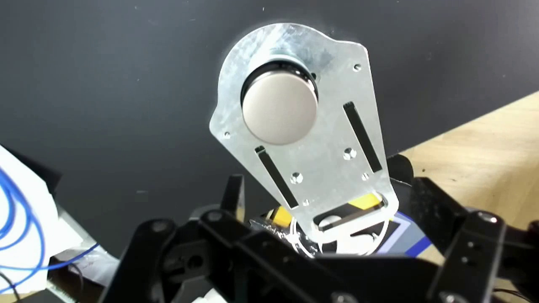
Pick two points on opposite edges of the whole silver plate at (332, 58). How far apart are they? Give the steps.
Physical span ≈ 17.4 cm
Edges: (226, 148), (377, 117)
Span in pixels = sqrt((377 - 226)^2 + (148 - 117)^2) = 154 px
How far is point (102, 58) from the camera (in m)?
0.34
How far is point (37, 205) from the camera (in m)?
0.44
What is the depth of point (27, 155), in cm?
38.6
